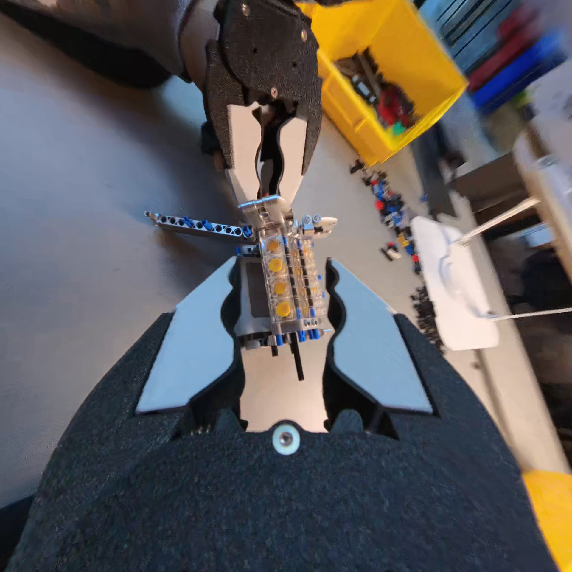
### Quick sanity check: the engine block at pixel column 278, row 278 more than 7.6 centimeters out from the camera? Return a boolean.
true

### Am I right that the white tray at pixel column 455, row 285 is closer to the camera than point column 222, row 23, or not? Return a boolean.
false

### between point column 356, row 254 and point column 40, row 245 which is further from camera
point column 356, row 254

